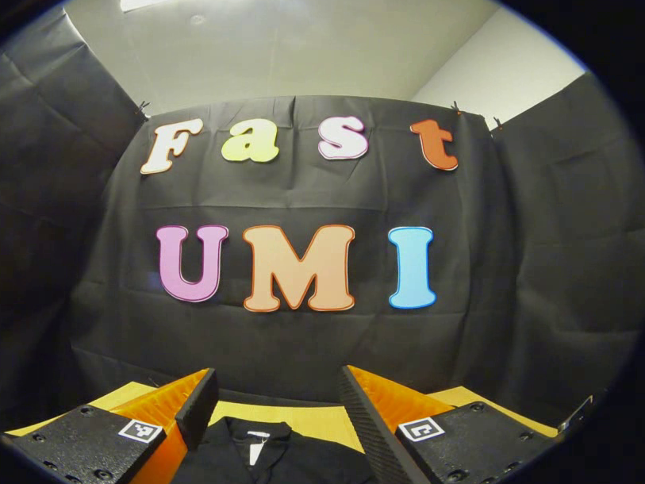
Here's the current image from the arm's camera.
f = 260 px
Depth reading at the spot at (190, 327)? I need it in m.
=> 0.705 meters
What depth would a depth sensor at the camera report for the spot at (393, 276)? I need it in m.
=> 0.746 meters
Does the spot at (424, 255) lie beyond 2 meters of the camera? Yes or no?
=> no
What's the camera's distance to the spot at (212, 315)? I need it in m.
=> 0.721 meters
